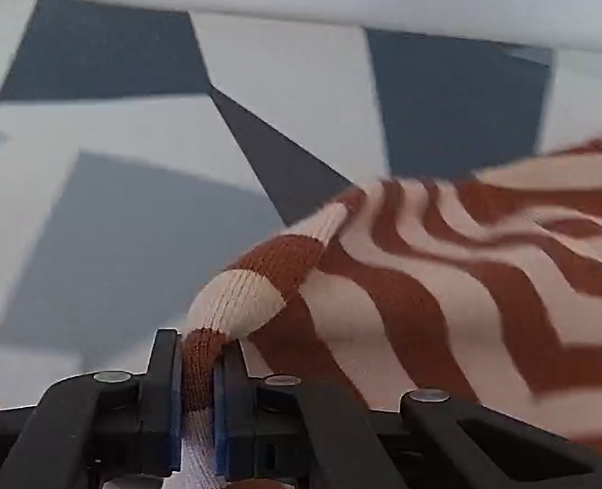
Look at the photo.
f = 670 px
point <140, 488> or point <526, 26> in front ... point <140, 488>
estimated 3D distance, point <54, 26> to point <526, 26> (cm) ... 26.0
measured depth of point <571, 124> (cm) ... 31.5
